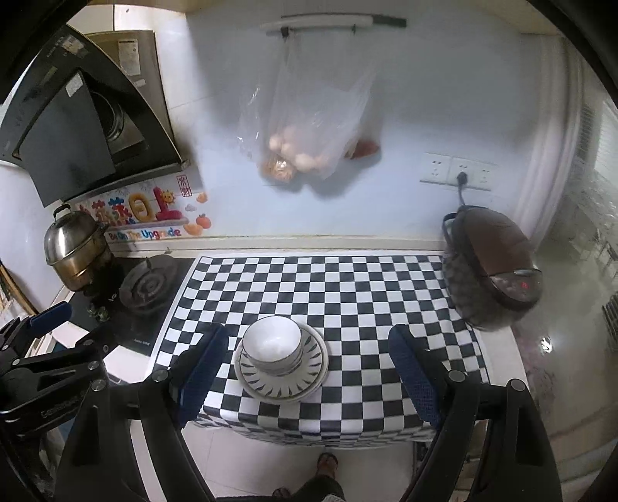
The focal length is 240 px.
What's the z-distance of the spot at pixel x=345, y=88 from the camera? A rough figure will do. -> The spot at pixel x=345, y=88 has a depth from the camera of 16 in.
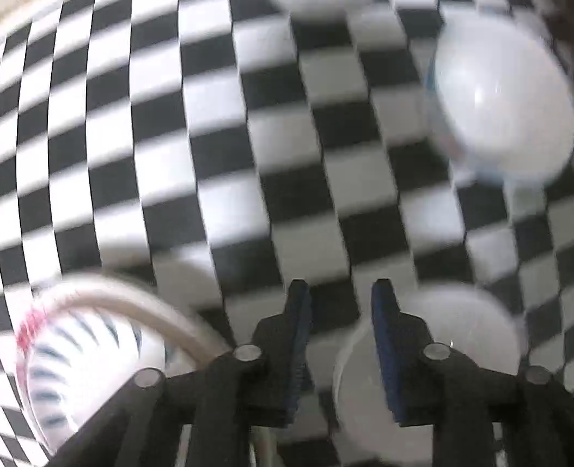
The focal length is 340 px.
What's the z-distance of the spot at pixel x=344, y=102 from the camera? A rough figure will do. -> The spot at pixel x=344, y=102 has a depth from the camera of 9 in.
